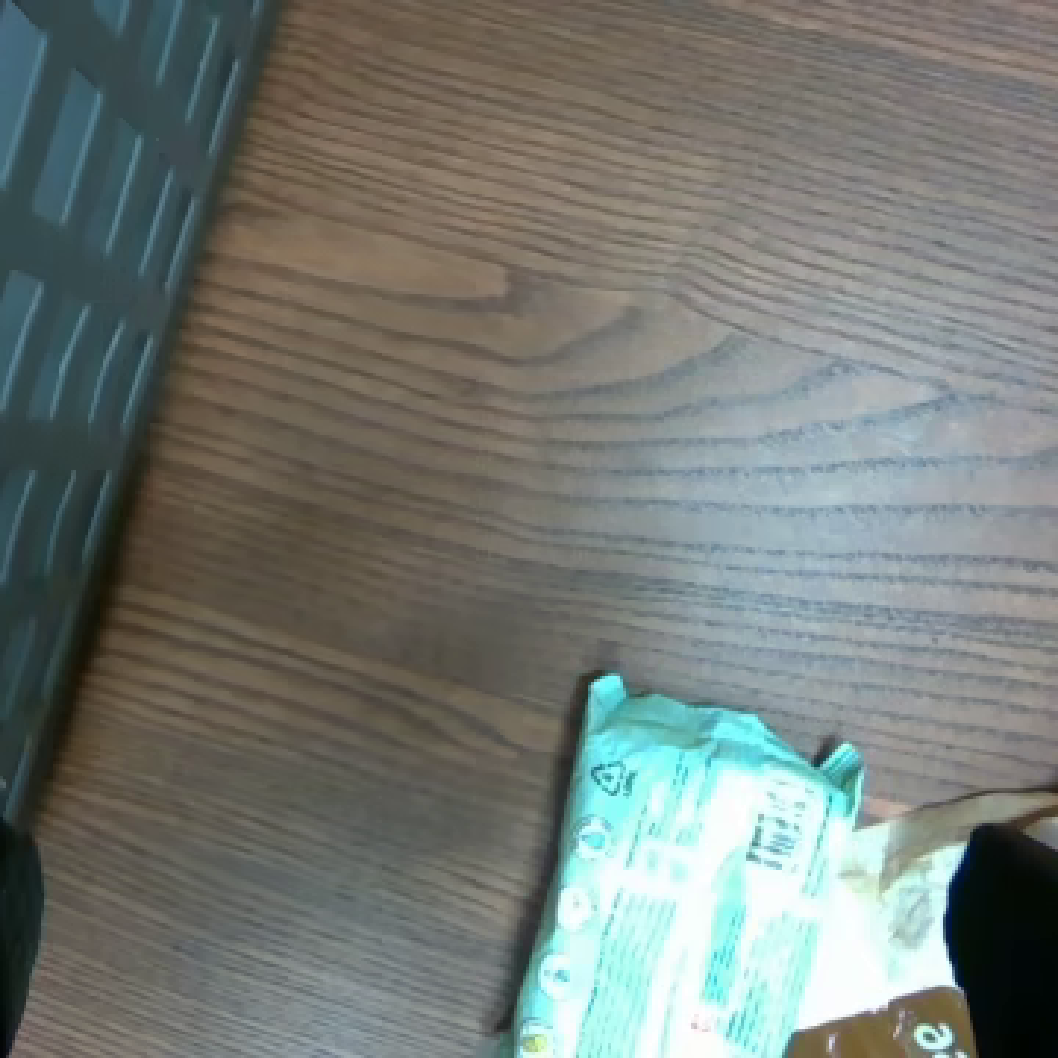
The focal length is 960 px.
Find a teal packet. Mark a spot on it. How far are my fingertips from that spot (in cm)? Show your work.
Where the fingertips would meet: at (469, 868), depth ~ 9.5 cm
Teal packet: at (706, 824), depth ~ 25.7 cm
Ahead = object depth - fingertip depth = 25.7 - 9.5 = 16.2 cm
Right of the fingertips ~ 6.2 cm
Down from the fingertips ~ 4.5 cm
Distance = sqrt(ahead**2 + right**2 + down**2) = sqrt(16.2**2 + 6.2**2 + 4.5**2) = 17.9 cm
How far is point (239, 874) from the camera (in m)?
0.291
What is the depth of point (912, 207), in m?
0.273
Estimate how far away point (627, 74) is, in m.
0.277
